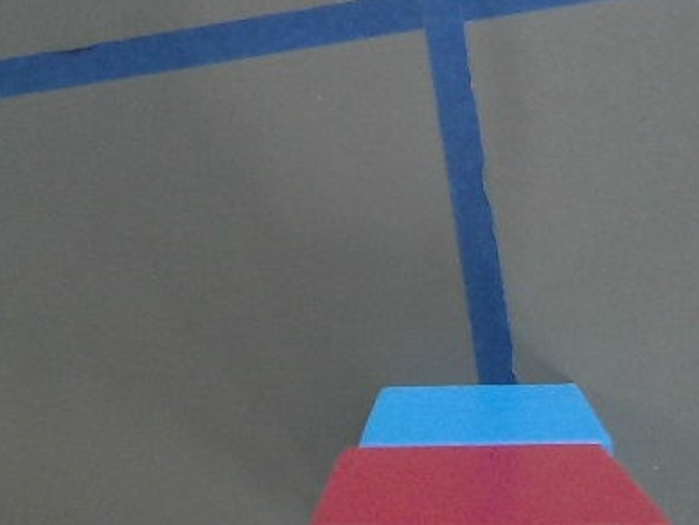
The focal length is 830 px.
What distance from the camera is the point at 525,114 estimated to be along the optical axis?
0.208 m

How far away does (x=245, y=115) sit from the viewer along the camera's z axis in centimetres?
21.7

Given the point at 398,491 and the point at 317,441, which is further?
the point at 317,441

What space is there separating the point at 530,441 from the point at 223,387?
9.1cm

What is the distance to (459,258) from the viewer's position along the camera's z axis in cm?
21.3

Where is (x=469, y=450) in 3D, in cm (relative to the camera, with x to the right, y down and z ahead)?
(2.2, 3.4, 15.3)

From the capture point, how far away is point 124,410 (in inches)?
8.94

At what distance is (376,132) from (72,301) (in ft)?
0.298

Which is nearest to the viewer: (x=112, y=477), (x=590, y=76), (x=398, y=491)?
(x=398, y=491)

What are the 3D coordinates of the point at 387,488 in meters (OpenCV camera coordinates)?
(0.006, 0.036, 0.136)

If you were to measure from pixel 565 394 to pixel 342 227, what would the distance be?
0.069m

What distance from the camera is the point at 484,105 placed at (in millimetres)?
209

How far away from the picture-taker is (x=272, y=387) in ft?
0.727

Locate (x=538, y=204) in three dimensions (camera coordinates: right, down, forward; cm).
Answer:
(4.8, -1.5, 20.9)

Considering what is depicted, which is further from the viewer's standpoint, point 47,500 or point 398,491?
point 47,500

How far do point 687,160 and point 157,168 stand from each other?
136mm

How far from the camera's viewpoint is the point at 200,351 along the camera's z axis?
0.223m

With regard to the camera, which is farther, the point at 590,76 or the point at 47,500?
the point at 47,500

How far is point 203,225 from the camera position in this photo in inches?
8.68

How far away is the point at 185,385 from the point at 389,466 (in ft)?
0.305

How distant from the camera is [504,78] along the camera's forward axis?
20.8cm

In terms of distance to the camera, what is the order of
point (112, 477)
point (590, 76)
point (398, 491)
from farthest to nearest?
point (112, 477), point (590, 76), point (398, 491)

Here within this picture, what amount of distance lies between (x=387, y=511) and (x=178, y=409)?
11.0 centimetres
